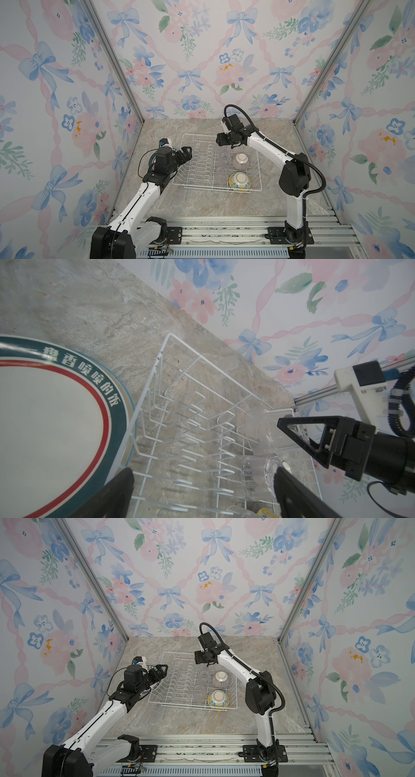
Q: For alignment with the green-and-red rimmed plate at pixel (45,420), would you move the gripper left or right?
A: left
